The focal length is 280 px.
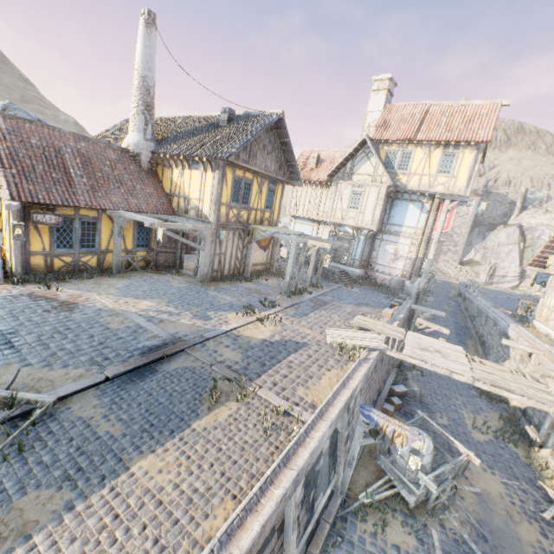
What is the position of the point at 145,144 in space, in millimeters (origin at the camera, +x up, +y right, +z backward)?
(6753, -6665, -14078)

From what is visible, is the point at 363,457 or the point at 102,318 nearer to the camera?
the point at 102,318

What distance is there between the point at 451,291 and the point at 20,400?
33029mm

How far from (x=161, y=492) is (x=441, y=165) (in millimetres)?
20544

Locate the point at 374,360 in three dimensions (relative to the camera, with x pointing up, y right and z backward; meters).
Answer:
(-2.72, 3.17, -9.02)

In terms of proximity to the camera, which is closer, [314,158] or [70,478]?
[70,478]

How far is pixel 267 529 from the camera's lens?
391 centimetres

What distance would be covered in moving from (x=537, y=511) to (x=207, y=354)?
11.1 metres

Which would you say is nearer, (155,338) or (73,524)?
(73,524)

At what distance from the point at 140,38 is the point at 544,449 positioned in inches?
978

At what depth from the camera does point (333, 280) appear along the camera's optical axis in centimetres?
1894

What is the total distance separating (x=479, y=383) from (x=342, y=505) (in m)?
5.41

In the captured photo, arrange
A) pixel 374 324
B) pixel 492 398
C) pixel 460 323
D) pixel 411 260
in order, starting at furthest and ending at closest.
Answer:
pixel 460 323 → pixel 411 260 → pixel 492 398 → pixel 374 324

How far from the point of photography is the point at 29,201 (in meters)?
9.53

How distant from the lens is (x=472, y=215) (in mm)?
45938

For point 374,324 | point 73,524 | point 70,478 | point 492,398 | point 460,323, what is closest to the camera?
point 73,524

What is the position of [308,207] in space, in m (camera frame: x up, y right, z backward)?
(5.94, 2.69, -23.59)

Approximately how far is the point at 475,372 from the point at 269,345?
6683mm

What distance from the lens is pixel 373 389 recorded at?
35.3ft

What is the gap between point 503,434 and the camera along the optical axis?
11562 millimetres

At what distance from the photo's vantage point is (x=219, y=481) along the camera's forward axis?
4273mm

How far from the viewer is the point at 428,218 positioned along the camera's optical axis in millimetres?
19375

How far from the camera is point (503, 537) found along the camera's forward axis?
24.6 ft
